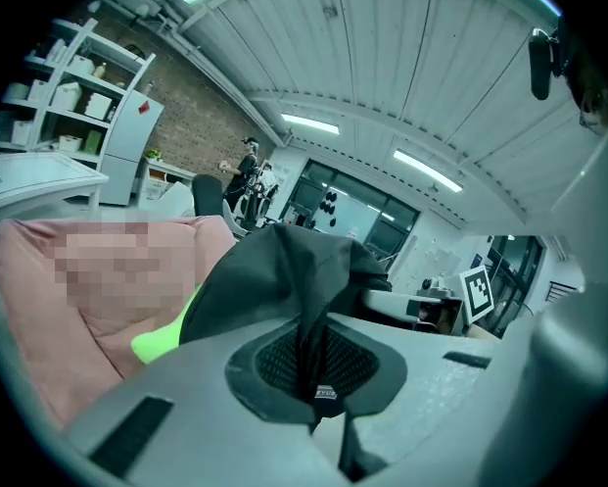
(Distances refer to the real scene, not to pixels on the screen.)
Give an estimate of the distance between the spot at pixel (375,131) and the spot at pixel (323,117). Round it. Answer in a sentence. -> A straight line from the spot at pixel (375,131) to the spot at pixel (323,117) would be 1.1m long.
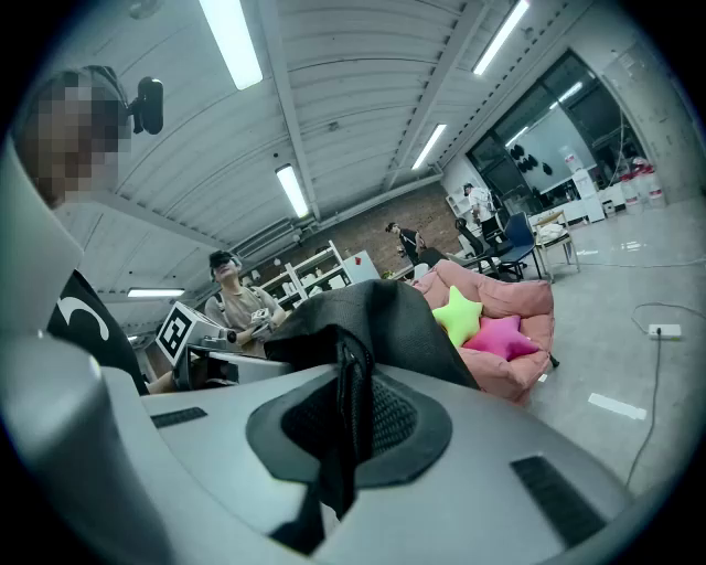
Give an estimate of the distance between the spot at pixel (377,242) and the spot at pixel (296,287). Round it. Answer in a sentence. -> A straight line from the spot at pixel (377,242) to the spot at pixel (296,287) would be 2.4m long.
